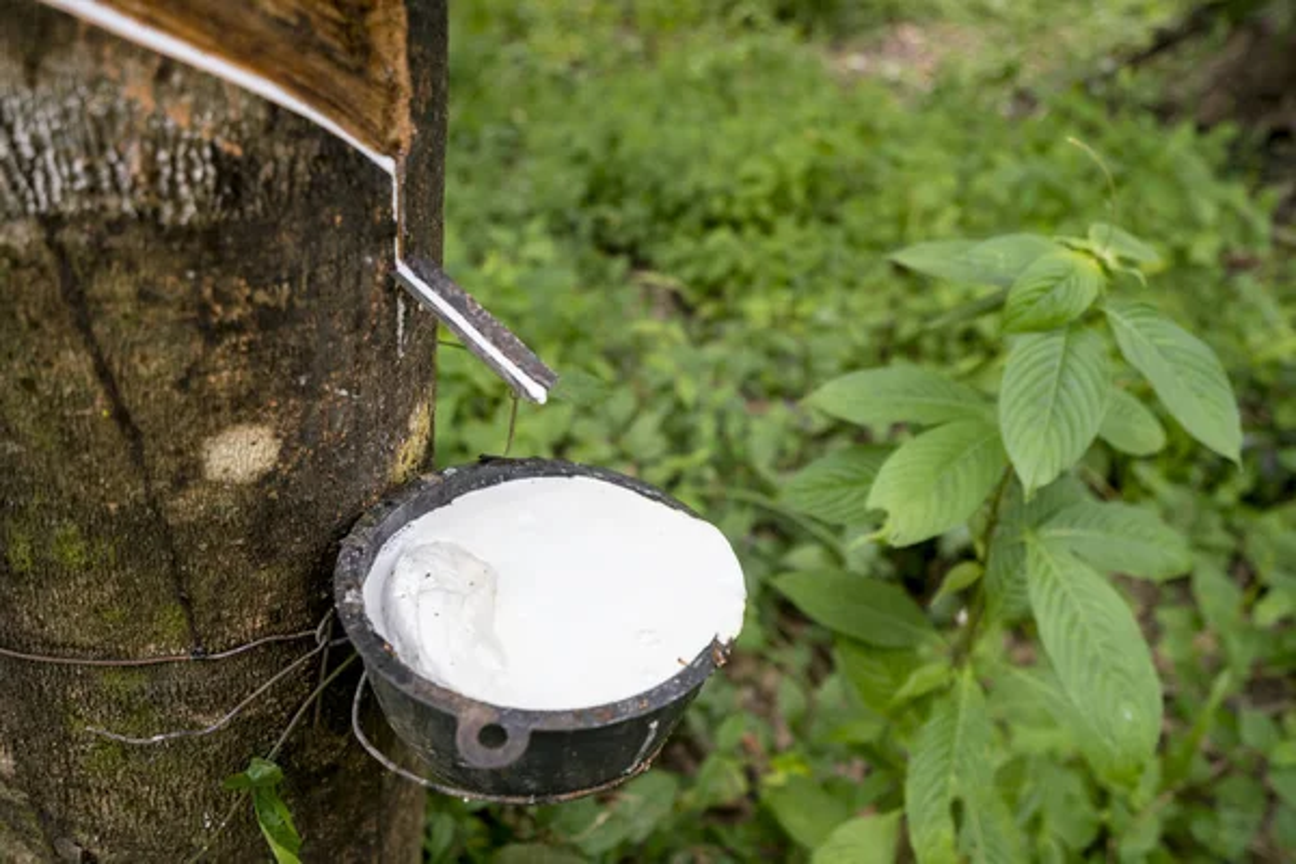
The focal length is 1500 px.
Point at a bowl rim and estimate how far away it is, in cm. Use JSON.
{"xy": [459, 703], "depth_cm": 50.2}
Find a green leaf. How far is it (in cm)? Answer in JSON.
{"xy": [1096, 653], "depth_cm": 66.9}
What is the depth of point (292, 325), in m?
0.51
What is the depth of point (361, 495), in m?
0.56
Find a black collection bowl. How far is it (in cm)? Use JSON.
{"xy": [484, 726], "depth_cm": 50.1}
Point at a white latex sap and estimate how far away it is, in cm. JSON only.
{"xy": [556, 595], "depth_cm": 56.4}
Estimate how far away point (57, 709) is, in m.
0.55
